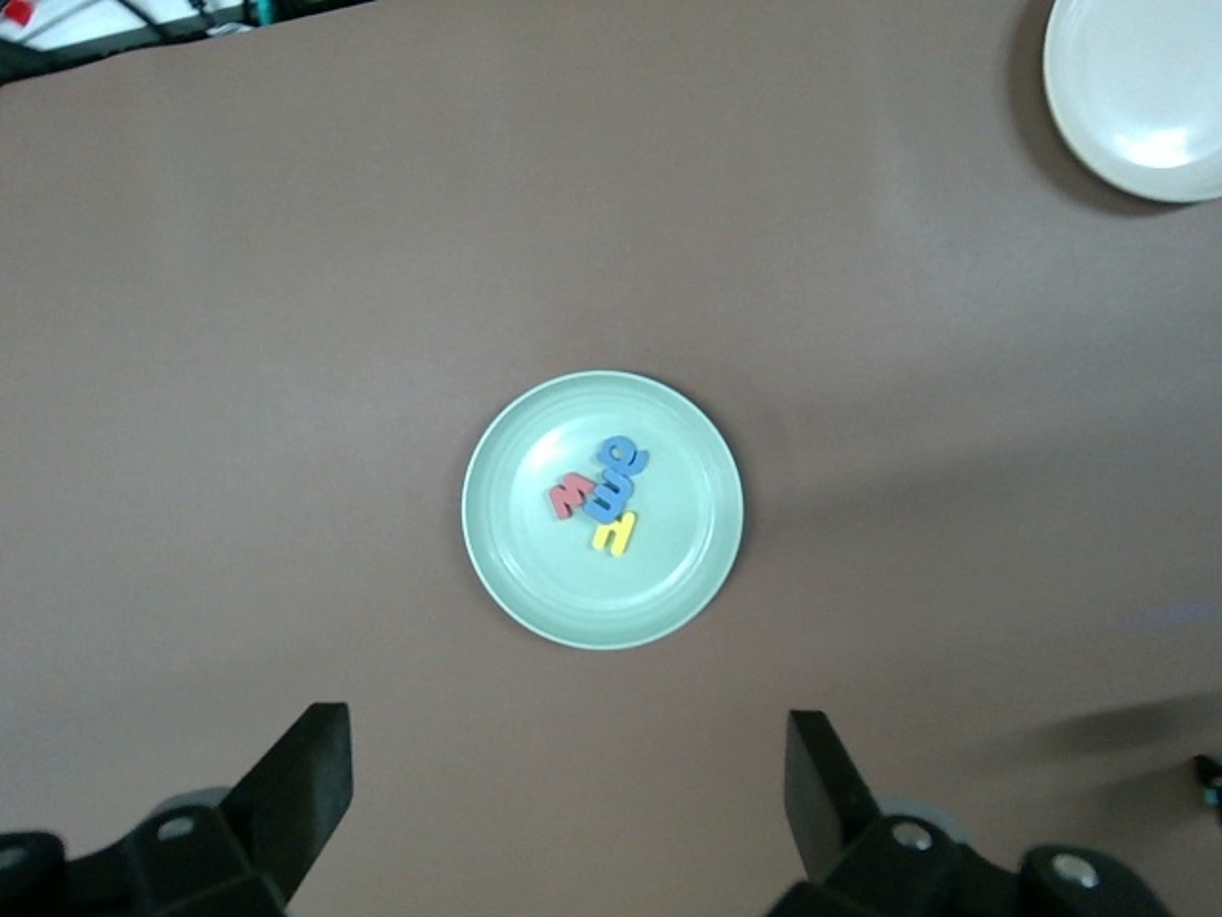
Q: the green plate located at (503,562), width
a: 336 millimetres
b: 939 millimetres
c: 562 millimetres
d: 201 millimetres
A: d
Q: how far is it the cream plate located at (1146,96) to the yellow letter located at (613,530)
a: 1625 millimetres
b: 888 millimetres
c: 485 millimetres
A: c
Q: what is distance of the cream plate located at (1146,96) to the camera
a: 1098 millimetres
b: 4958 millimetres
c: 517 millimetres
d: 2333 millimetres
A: c
